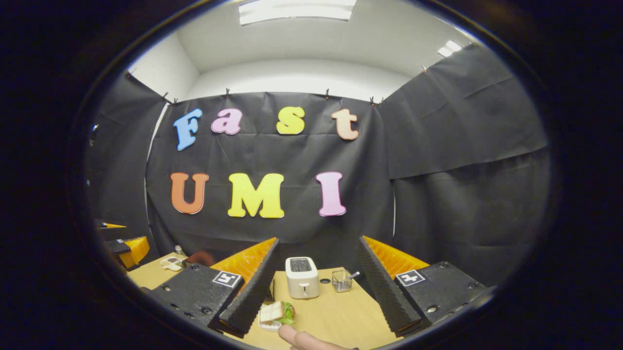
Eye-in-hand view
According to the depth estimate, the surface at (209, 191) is 0.87 meters from the camera.
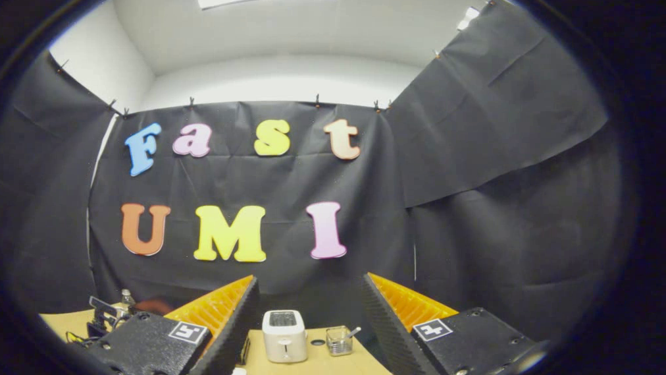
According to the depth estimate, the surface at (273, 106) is 1.24 meters from the camera.
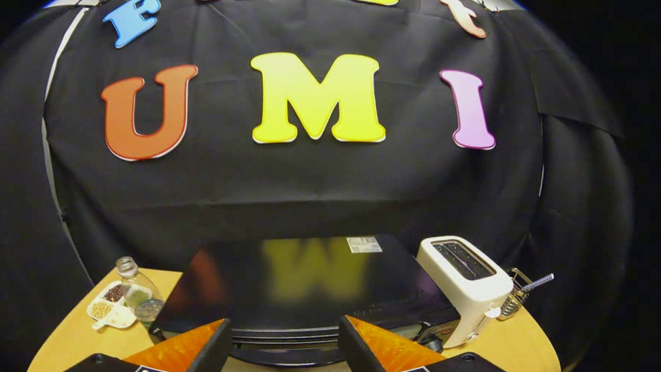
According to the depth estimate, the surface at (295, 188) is 0.59 meters from the camera.
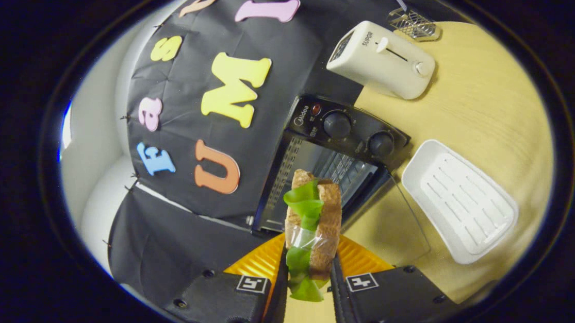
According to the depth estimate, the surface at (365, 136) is 0.19 meters from the camera.
